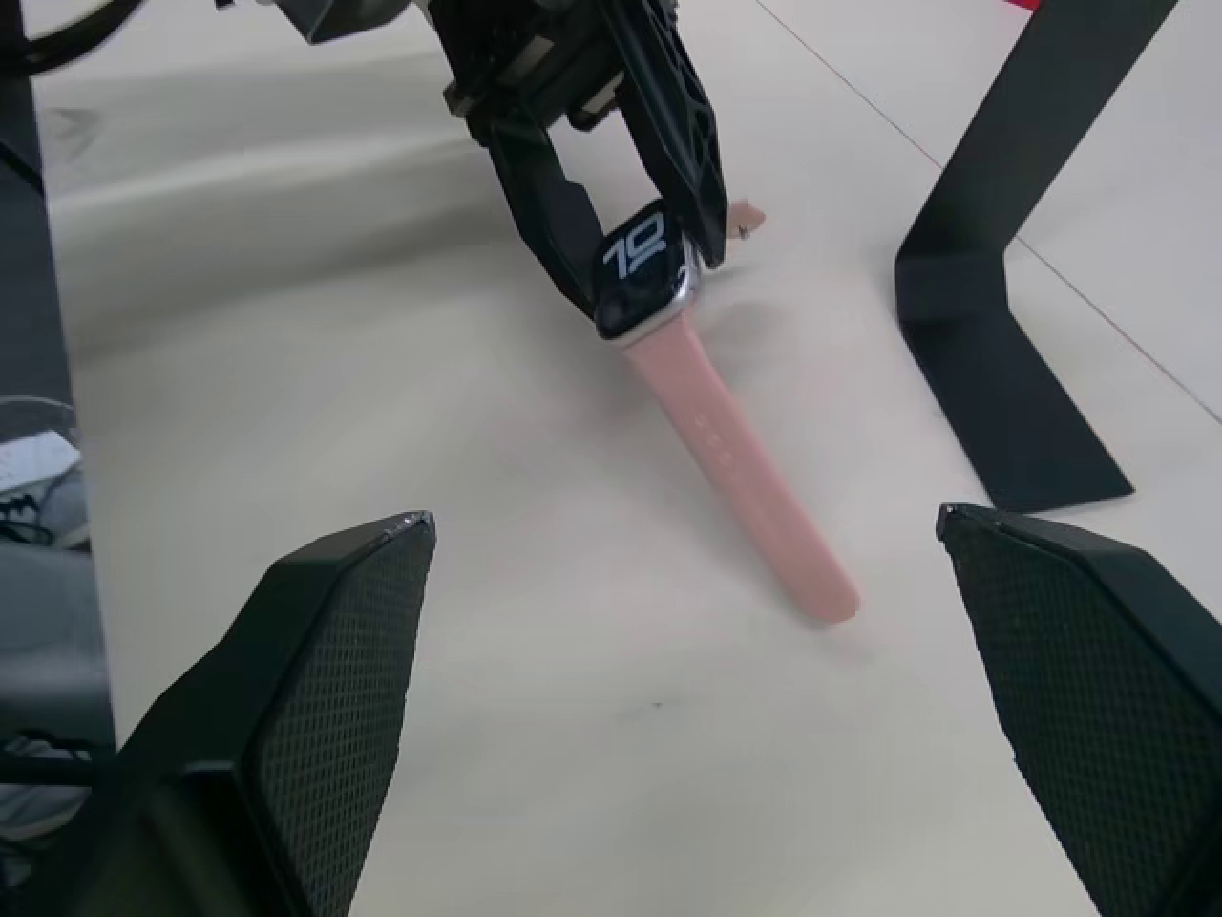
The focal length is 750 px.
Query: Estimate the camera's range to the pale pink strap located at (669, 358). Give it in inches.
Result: 7.6 inches
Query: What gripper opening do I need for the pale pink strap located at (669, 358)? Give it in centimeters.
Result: 1.7 centimeters
